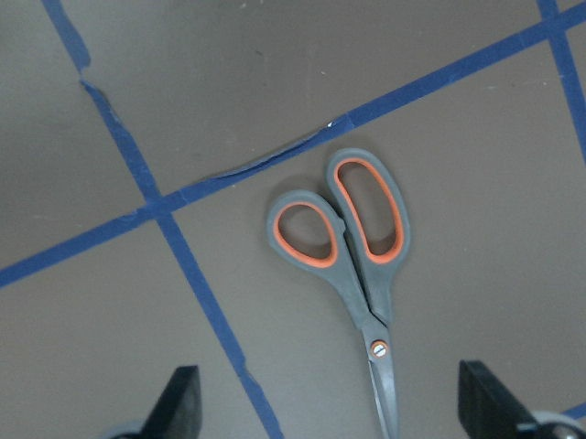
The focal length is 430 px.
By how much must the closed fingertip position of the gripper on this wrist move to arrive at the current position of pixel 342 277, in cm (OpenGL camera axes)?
(1.6, 2.5, -8.6)

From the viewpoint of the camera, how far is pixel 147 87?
0.229m

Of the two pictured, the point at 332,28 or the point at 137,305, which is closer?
the point at 332,28

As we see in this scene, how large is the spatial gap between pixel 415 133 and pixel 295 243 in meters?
0.093

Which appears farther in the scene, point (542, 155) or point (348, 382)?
point (348, 382)

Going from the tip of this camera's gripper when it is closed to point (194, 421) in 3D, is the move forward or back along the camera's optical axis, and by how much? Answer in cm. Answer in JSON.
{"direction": "back", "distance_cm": 2.3}

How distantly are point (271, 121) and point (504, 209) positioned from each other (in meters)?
0.146

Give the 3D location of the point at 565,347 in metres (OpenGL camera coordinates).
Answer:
(0.174, -0.081, -0.271)

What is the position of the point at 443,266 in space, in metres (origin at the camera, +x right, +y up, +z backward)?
(0.090, -0.028, -0.257)

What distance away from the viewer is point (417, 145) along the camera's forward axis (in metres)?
0.241

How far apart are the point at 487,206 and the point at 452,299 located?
6.0 centimetres

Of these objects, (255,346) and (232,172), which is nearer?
(232,172)

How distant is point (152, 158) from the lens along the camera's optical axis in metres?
0.236

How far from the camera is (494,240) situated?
255 mm

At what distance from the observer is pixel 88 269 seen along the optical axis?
0.813 feet

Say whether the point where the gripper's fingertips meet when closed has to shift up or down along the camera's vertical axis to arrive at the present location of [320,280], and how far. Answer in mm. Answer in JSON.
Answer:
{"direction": "up", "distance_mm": 22}

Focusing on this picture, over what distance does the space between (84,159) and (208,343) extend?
5.07 inches

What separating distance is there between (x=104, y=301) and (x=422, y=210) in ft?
0.640

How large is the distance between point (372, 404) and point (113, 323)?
170 mm

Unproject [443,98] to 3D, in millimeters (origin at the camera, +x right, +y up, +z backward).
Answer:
(83, 68, -236)

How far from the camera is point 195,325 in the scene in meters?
0.258

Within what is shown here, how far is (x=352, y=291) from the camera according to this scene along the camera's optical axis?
24.7cm

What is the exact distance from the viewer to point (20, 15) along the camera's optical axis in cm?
21.9

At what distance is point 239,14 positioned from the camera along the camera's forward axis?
0.223 meters

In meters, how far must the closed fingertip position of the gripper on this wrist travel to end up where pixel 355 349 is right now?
0.111
